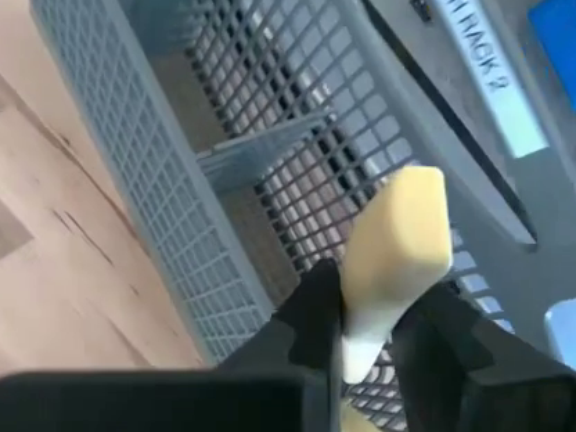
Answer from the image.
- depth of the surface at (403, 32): 155.7 cm
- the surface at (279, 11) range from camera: 23.2 cm
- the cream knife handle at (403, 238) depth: 6.7 cm
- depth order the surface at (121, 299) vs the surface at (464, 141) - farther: the surface at (464, 141)
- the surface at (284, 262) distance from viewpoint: 31.1 cm
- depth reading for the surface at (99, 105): 24.5 cm
